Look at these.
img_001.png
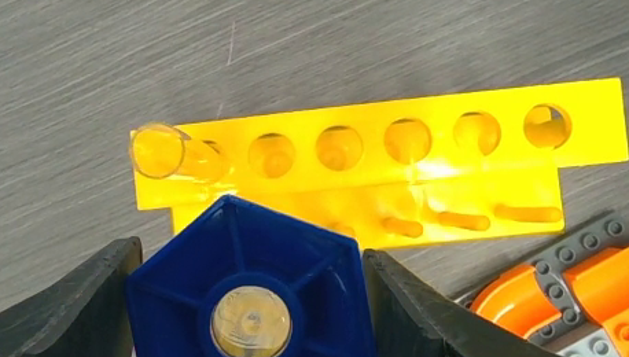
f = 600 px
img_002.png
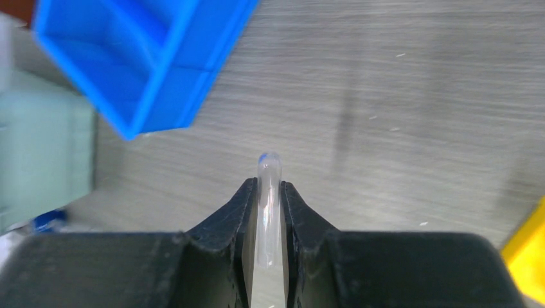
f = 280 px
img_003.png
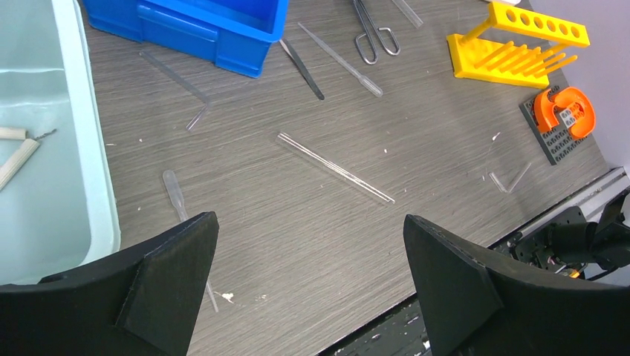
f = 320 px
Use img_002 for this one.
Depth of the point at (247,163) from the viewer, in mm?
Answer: 328 millimetres
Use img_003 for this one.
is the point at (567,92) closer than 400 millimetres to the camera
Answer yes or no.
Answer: No
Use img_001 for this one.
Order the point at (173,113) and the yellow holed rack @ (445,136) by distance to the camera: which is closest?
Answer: The yellow holed rack @ (445,136)
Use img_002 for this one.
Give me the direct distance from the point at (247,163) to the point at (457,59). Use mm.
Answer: 226 millimetres
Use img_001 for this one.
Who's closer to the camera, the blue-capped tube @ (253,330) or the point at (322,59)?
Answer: The blue-capped tube @ (253,330)
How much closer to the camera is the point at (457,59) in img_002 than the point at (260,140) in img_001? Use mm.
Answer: 60 millimetres
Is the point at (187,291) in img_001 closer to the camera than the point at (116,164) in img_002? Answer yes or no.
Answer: Yes
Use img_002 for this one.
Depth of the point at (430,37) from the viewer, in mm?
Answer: 228 millimetres
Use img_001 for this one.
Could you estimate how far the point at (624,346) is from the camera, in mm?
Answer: 342 millimetres
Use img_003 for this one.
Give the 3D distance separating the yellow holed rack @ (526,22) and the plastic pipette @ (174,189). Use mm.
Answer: 580 millimetres
